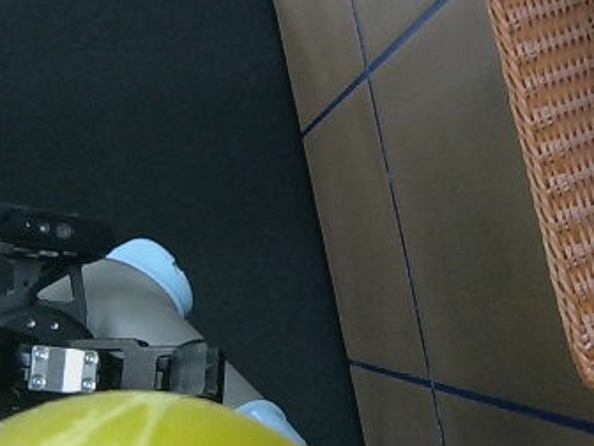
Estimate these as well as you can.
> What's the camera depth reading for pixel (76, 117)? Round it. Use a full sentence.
The camera sees pixel (76, 117) at a depth of 5 ft.
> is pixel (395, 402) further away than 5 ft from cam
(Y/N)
N
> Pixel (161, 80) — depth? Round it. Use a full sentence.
The camera is separated from pixel (161, 80) by 5 ft.
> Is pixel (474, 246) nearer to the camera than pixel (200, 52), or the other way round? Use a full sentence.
Of the two, pixel (200, 52) and pixel (474, 246), the one nearest the camera is pixel (474, 246).
